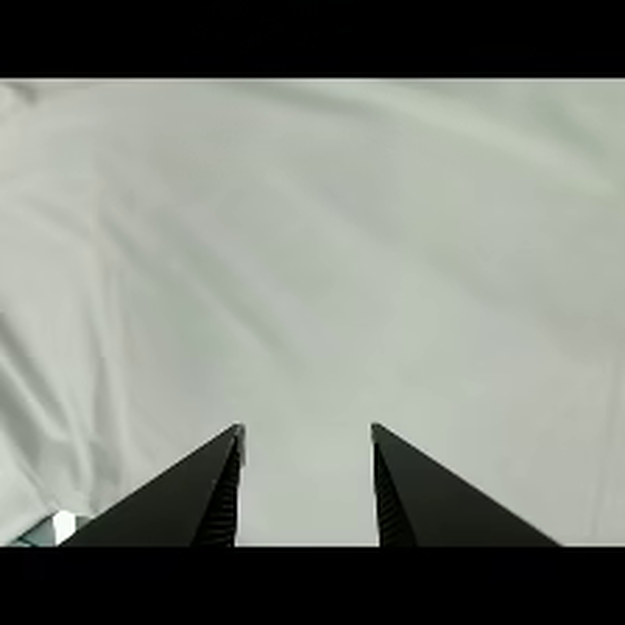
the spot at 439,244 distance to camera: 0.34 m
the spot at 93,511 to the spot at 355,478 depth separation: 0.13 m
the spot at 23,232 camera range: 0.50 m
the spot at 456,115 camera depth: 0.32 m
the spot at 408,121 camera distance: 0.33 m
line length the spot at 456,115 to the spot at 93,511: 0.41 m
